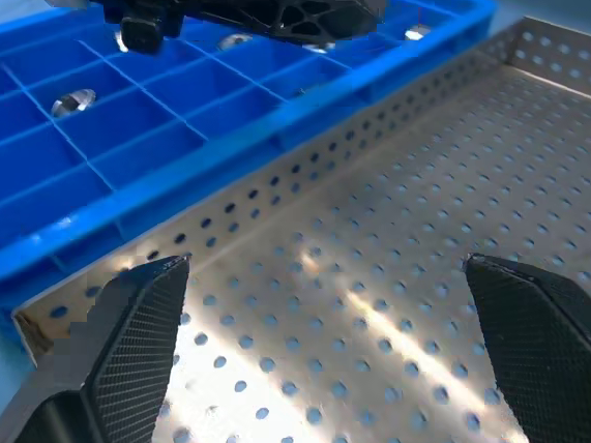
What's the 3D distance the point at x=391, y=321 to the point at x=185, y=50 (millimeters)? 253
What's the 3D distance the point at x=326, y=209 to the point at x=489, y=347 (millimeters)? 162
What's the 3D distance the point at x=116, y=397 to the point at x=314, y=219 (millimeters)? 187
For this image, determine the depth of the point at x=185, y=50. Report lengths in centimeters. 31.5
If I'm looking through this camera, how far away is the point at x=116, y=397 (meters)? 0.062
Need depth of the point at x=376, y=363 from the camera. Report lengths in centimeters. 18.7
